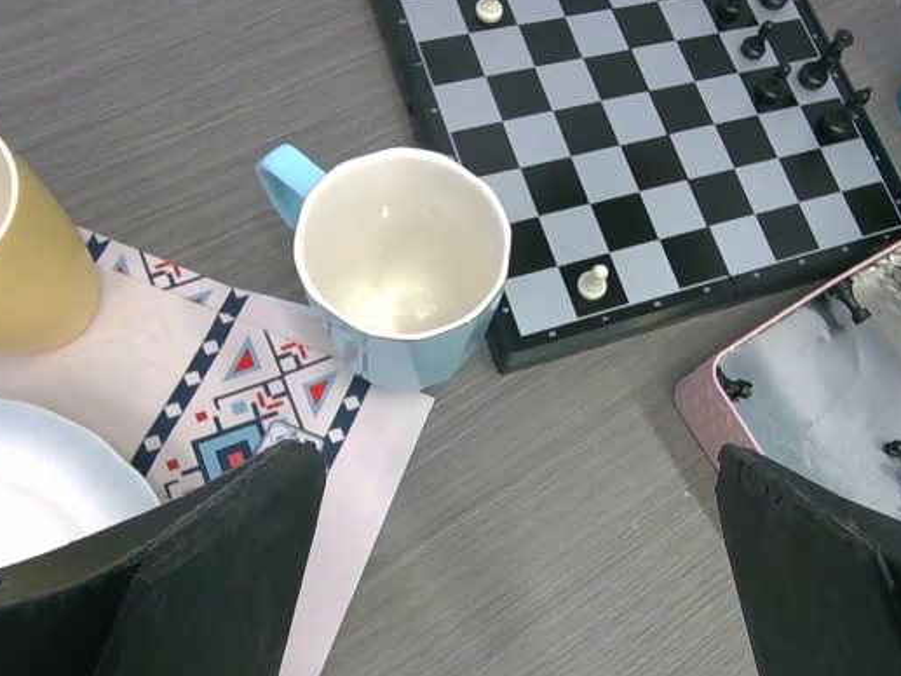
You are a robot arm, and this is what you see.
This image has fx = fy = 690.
Suppose the wrist-camera picture is spun 180 degrees. Of the yellow cup at column 37, row 284 or the off-white pawn at column 490, row 9, which ends up closer to the image's top? The yellow cup.
Would the yellow cup at column 37, row 284 survive a crop that discards everything to the right of the gripper? Yes.
If the arm picks up the off-white pawn at column 490, row 9 and sets it down on the yellow cup at column 37, row 284, is its sideways motion in the image leftward? Yes.
